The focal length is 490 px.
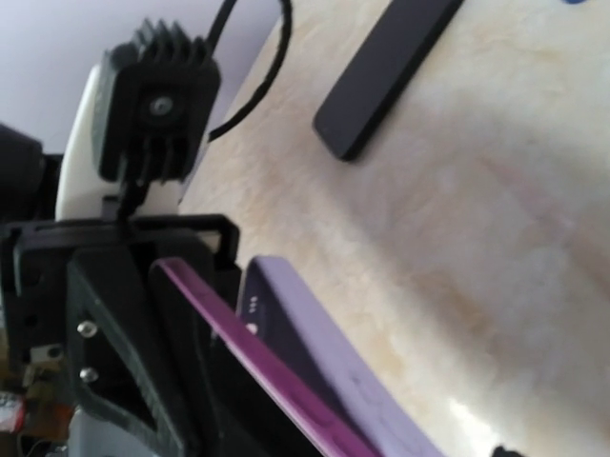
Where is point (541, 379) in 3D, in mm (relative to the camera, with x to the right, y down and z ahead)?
(97, 61, 179)

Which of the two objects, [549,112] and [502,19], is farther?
[502,19]

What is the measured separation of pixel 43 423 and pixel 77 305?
0.906m

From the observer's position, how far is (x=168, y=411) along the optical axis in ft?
0.419

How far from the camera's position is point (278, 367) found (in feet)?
0.329

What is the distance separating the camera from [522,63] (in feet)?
0.769

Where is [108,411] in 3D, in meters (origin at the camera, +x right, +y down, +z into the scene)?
(-0.068, 0.065, 0.159)

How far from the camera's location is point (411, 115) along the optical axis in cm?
30.1

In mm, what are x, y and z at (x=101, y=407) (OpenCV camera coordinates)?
(-71, 64, 161)

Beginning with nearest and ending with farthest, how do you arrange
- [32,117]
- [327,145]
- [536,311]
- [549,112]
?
[536,311] → [549,112] → [327,145] → [32,117]

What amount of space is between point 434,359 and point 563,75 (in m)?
0.152

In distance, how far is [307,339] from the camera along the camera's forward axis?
11.7 centimetres

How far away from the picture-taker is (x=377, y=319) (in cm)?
27.1

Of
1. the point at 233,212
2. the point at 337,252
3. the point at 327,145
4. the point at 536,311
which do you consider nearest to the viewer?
the point at 536,311

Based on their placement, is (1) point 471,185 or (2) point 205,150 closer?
(1) point 471,185

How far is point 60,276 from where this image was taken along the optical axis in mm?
160

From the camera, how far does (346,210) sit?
329 mm

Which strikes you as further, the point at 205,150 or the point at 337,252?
the point at 205,150

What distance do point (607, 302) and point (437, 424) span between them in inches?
3.75

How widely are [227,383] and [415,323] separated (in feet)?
0.506

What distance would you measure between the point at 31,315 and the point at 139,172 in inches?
2.80

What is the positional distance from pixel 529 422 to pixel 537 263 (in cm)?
6.7

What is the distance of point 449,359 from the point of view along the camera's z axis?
8.71 inches
